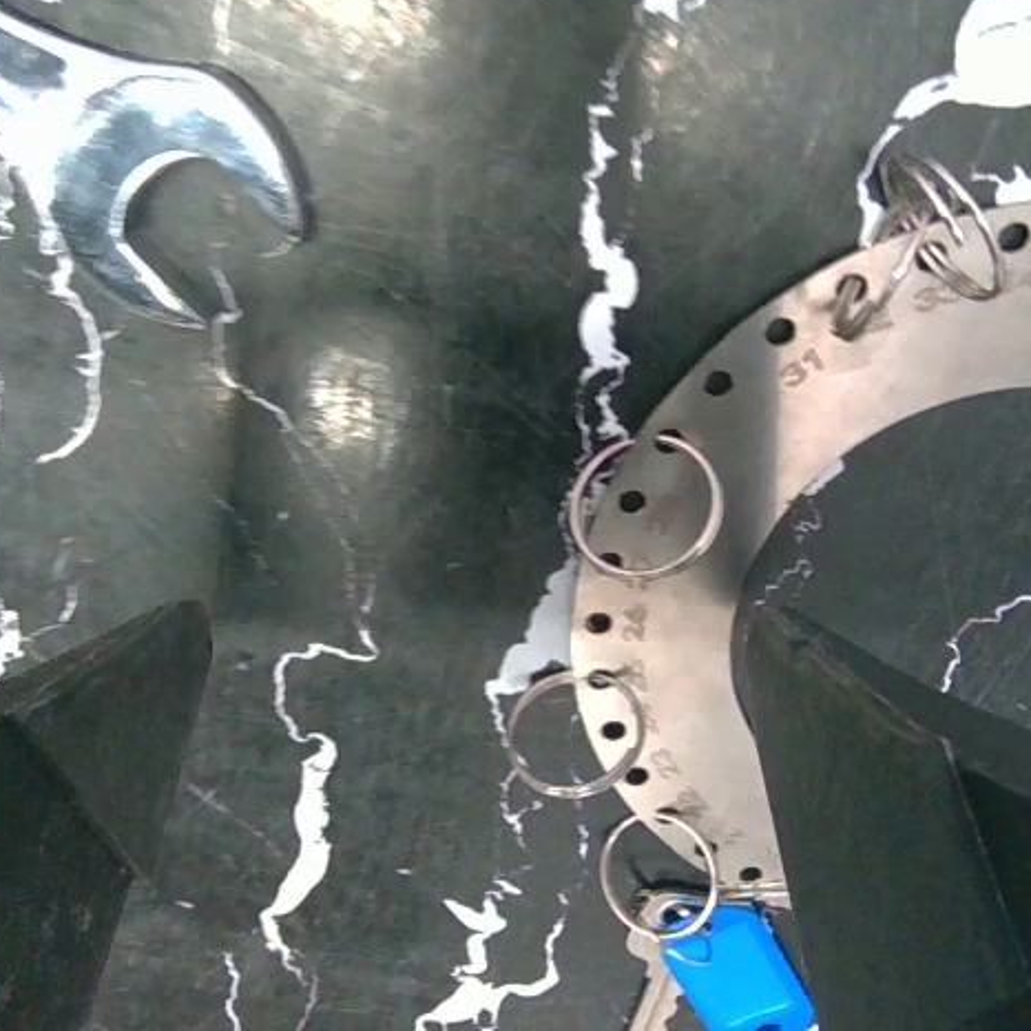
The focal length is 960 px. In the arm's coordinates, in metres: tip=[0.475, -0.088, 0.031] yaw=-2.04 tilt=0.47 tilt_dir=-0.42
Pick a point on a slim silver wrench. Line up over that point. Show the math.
Slim silver wrench: at (91, 118)
Where the gripper would land: (473, 585)
Gap right in the image ≈ -0.050 m
Gap up in the image ≈ 0.073 m
Image right, in the arm's axes = (cos(yaw), sin(yaw)) = (cos(-2.04), sin(-2.04)) = (-0.452, -0.892)
Image up, in the arm's axes = (-sin(yaw), cos(yaw)) = (0.892, -0.452)
Move = gap right × image right + gap up × image up = -0.050 × (-0.452, -0.892) + 0.073 × (0.892, -0.452) = (0.088, 0.012) m
Target = tip + move = (0.475, -0.088) + (0.088, 0.012) = (0.563, -0.076) m
Length of the move = √(0.088² + 0.012²) = 0.089 m
Already lined up (within 0.02 m)? 0.089 ≥ 0.02, so no
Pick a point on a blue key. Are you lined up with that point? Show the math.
Blue key: at (729, 965)
Where the gripper would land: (473, 585)
Gap right in the image ≈ 0.049 m
Gap up in the image ≈ -0.084 m
Image right, in the arm's axes = (cos(yaw), sin(yaw)) = (cos(-2.04), sin(-2.04)) = (-0.452, -0.892)
Image up, in the arm's axes = (-sin(yaw), cos(yaw)) = (0.892, -0.452)
Move = gap right × image right + gap up × image up = 0.049 × (-0.452, -0.892) + (-0.084) × (0.892, -0.452) = (-0.097, -0.006) m
Target = tip + move = (0.475, -0.088) + (-0.097, -0.006) = (0.378, -0.094) m
Length of the move = √((-0.097)² + (-0.006)²) = 0.097 m
Lined up (within 0.02 m)? 0.097 ≥ 0.02, so no
